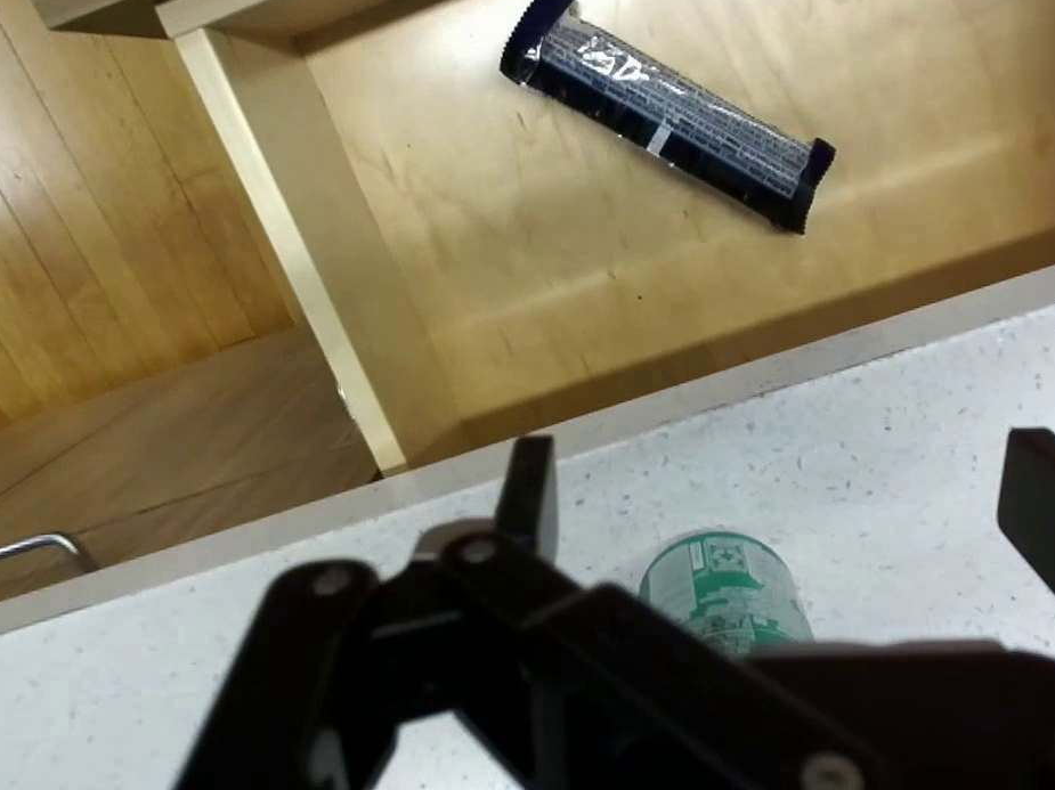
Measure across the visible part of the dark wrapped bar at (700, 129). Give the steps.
True size ≈ 15.5 cm
Edge pixels: (518, 22), (814, 197)
Size in the image = √((814 - 518)² + (197 - 22)²) = 344 px
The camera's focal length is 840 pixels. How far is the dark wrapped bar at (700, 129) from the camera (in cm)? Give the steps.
Depth = focal length · true size / size in the image = 840 · 15.5 / 344 = 37.8 cm
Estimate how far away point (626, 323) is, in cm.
42.8
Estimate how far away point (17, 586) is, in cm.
45.8
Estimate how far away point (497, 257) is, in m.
0.418
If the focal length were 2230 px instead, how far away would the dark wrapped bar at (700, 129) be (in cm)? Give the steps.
Depth = focal length · true size / size in the image = 2230 · 15.5 / 344 = 100.5 cm
